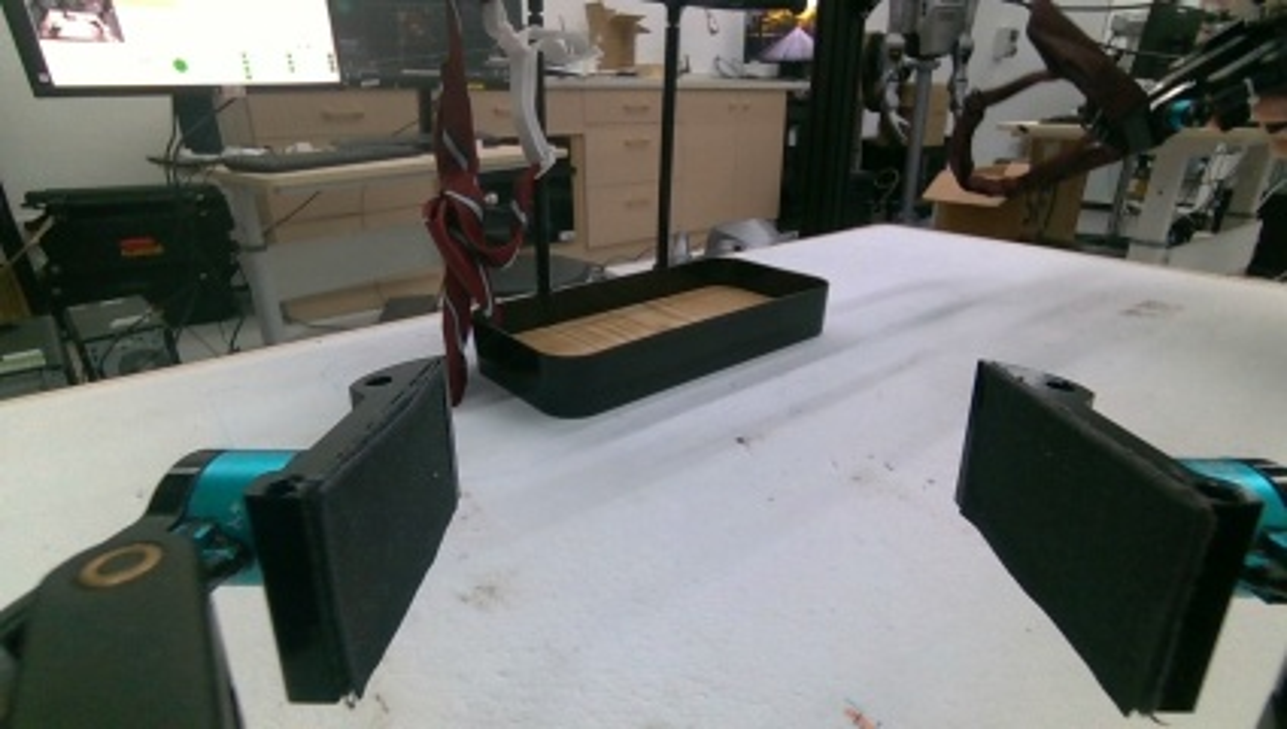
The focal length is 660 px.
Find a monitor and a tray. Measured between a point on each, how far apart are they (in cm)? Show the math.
Monitor: pixel (101, 47), depth: about 124.4 cm
Tray: pixel (660, 311), depth: about 41.9 cm
Offset in the image plane: about 118.7 cm
Depth offset = 124.4 - 41.9 = 82.5 cm
Distance = sqrt(offset in the image plane^2 + depth offset^2) = sqrt(118.7^2 + 82.5^2) = 144.6 cm
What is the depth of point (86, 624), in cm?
5.0
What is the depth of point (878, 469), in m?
0.261
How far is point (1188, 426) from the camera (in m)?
0.292
